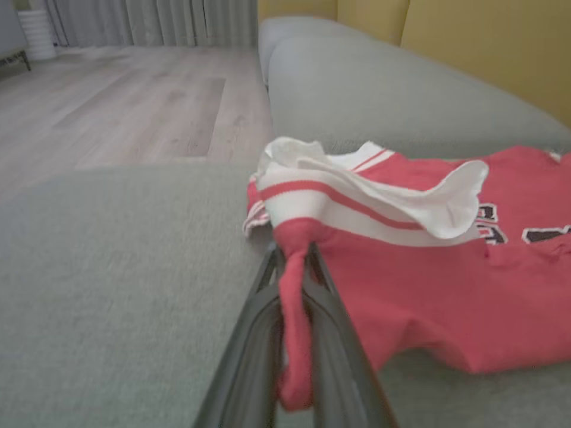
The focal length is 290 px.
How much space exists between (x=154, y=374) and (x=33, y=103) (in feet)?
6.745

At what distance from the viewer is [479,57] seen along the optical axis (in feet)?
2.846

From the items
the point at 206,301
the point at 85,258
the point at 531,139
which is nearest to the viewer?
the point at 206,301

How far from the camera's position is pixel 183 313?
0.159m

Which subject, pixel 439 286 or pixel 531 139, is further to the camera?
pixel 531 139

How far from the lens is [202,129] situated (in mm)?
1329

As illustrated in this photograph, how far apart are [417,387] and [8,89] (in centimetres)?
254.7

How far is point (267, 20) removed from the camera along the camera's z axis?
6.982 ft

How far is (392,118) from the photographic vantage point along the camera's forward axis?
50.2cm

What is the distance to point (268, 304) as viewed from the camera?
0.245ft

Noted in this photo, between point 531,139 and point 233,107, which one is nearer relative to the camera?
point 531,139

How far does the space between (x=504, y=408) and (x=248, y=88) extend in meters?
2.016

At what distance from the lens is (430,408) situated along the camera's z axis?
4.71 inches

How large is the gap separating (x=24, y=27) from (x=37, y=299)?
10.081ft

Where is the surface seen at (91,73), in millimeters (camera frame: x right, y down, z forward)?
(-1373, -1000, 2090)

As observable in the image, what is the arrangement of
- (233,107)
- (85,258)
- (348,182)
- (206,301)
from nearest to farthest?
1. (348,182)
2. (206,301)
3. (85,258)
4. (233,107)

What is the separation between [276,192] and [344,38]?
4.290ft

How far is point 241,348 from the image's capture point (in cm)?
6.4

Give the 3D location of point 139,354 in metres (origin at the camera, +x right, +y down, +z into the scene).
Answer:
(-0.072, 0.070, 0.141)

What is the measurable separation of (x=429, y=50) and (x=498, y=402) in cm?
133.1

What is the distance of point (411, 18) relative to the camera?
4.112 feet

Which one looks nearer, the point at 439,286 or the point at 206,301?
the point at 439,286

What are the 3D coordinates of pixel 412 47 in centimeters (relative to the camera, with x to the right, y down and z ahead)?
(55.0, -72.4, 125.5)
